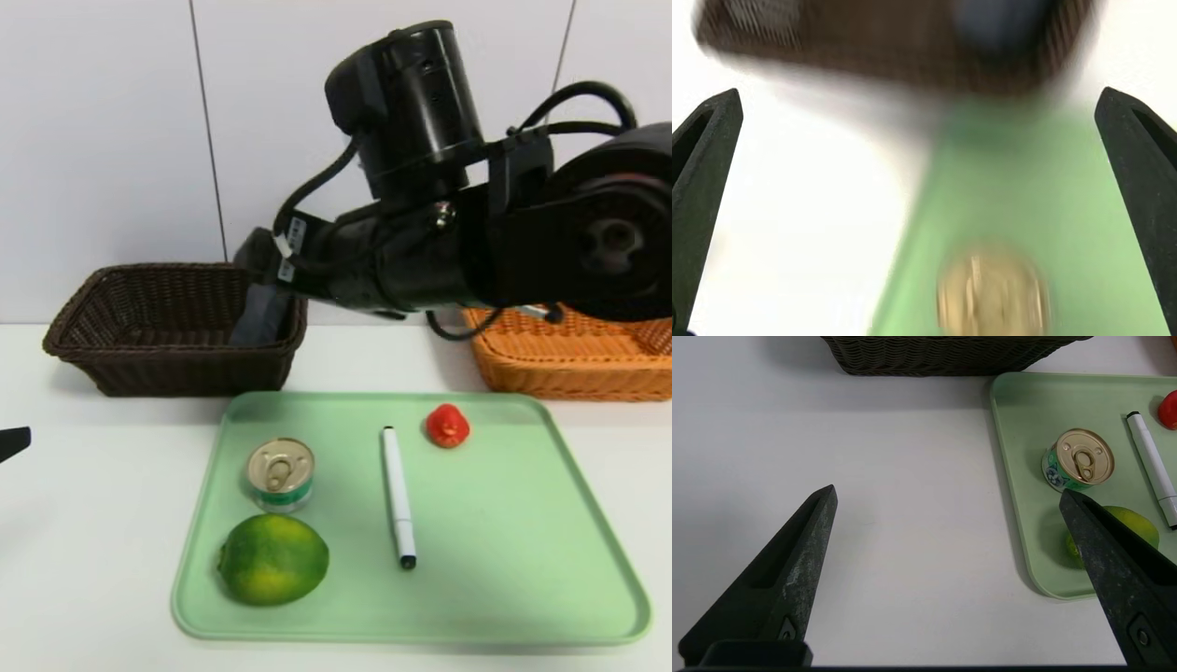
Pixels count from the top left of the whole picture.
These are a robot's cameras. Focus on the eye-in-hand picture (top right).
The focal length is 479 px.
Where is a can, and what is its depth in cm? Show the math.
Location: (992, 305)
Edge pixels: (936, 310), (1048, 310)
Apparent span = 1048 − 936 = 112 px
Physical span ≈ 6.4 cm
Depth = focal length × physical span / apparent span = 479 × 6.4 / 112 = 27.4 cm
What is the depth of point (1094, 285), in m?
0.281
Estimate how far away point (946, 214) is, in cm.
33.7
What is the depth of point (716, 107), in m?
0.106
